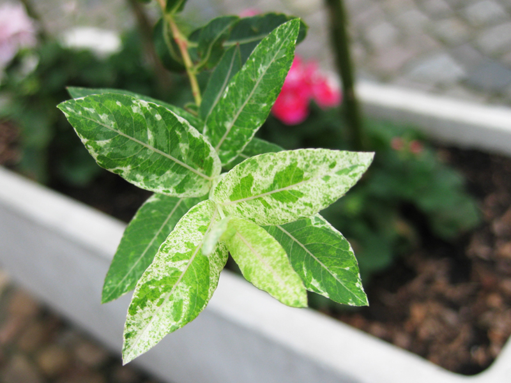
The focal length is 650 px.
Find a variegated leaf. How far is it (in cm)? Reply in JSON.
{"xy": [175, 282], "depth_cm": 17.8}
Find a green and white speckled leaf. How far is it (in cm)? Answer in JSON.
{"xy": [144, 143], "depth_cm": 18.5}
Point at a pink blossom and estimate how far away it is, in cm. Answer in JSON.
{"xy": [304, 92], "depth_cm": 60.9}
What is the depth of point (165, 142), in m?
0.188
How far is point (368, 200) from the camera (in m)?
0.606
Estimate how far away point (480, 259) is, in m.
0.590
